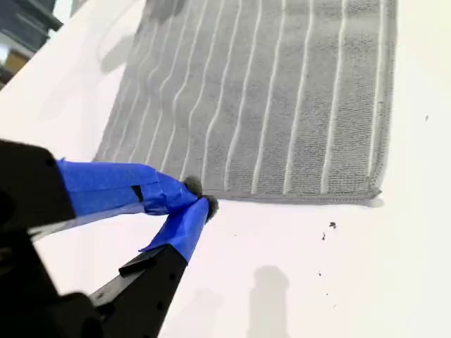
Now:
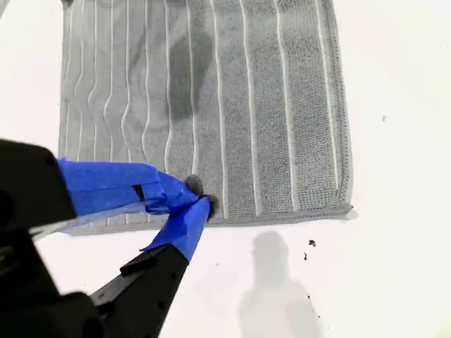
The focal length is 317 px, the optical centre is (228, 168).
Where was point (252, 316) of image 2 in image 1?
[258, 286]
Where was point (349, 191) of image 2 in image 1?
[381, 178]
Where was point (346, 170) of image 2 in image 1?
[381, 160]
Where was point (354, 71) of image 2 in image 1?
[406, 73]
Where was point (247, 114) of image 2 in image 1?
[294, 102]
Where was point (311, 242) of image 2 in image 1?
[331, 224]
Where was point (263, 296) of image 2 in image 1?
[274, 268]
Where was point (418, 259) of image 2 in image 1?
[439, 253]
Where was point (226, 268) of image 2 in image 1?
[243, 238]
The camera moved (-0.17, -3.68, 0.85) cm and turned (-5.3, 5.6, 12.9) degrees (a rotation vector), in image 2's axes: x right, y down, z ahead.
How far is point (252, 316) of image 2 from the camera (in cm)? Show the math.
Same point in image 1: (258, 286)
Lens distortion: small
Without the rotation = (258, 286) rotated by (5.3, -5.6, -12.9) degrees = (248, 247)
Shift in y = 247 - 316 = -69 px
Pixels from centre = 247 - 168 = 79 px
Depth = (focal length * move down - pixels from centre * move ahead) / shift = (317 * (-3.68) - 79 * 0.85) / (-69) = (-1166.56 - 67.15) / (-69) = -1233.71 / (-69) = 17.9 cm
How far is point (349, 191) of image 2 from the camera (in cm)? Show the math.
Same point in image 1: (381, 178)
Lens distortion: small
Without the rotation = (381, 178) rotated by (5.3, -5.6, -12.9) degrees = (341, 119)
Shift in y = 119 - 191 = -72 px
Pixels from centre = 119 - 168 = -49 px
Depth = (focal length * move down - pixels from centre * move ahead) / shift = (317 * (-3.68) - (-49) * 0.85) / (-72) = (-1166.56 - (-41.65)) / (-72) = -1124.91 / (-72) = 15.6 cm
